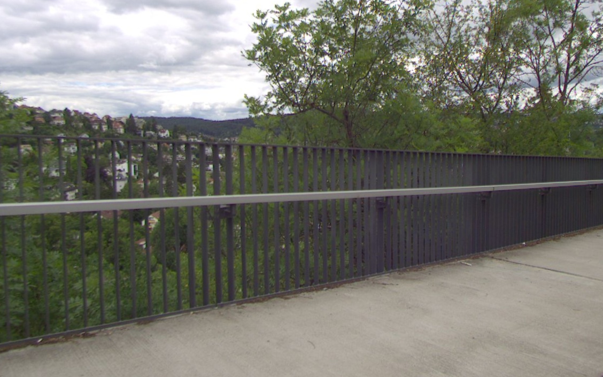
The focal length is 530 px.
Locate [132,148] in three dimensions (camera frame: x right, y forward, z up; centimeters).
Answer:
(-122, 386, 28)

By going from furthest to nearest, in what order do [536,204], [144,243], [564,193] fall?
[564,193] > [536,204] > [144,243]

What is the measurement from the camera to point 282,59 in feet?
25.1

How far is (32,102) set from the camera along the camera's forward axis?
17.5ft

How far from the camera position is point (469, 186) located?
643 cm

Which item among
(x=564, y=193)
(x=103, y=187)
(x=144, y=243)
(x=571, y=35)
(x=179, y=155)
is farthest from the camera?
(x=571, y=35)

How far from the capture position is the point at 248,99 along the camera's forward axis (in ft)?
27.0

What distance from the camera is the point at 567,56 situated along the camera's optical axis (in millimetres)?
11480

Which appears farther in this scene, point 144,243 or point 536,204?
point 536,204

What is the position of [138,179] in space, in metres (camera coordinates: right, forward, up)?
(-1.16, 3.83, 0.06)

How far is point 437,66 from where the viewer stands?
36.7 feet

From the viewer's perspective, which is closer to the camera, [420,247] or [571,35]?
[420,247]

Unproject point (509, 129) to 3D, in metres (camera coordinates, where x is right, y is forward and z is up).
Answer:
(4.27, 10.72, 1.16)

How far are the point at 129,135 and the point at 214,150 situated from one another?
777mm

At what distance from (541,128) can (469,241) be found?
6.11m

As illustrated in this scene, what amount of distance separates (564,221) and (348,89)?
4.25 m

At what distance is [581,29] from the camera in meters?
12.8

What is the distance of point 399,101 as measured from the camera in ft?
28.2

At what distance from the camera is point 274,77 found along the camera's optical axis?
8.16 m

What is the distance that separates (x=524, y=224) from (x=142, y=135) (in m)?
6.12

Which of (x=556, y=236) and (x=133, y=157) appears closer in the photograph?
(x=133, y=157)

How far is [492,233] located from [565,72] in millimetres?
8994

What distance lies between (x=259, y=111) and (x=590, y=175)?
20.3ft
